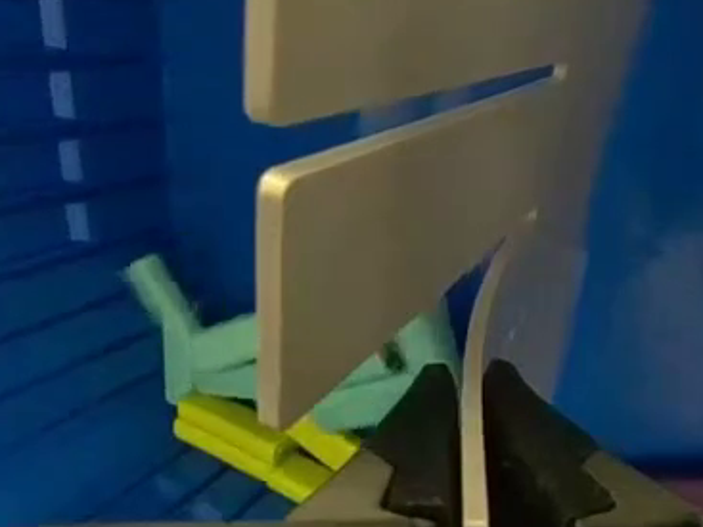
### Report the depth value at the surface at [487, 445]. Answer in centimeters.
~8.3 cm

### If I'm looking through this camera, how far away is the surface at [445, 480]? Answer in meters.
~0.064 m

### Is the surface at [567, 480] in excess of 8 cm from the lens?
no

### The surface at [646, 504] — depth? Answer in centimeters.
~5.7 cm

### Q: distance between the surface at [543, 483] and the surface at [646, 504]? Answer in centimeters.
~1.0 cm

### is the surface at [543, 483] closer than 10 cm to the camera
yes

